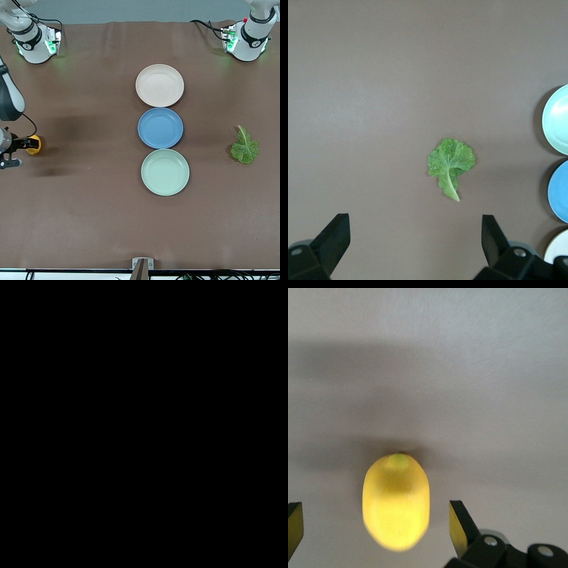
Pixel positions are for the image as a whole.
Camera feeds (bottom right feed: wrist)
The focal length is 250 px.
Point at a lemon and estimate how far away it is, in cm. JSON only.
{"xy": [396, 500], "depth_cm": 18.9}
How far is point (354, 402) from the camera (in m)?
0.225
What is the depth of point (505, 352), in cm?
20.3
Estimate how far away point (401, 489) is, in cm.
19.1
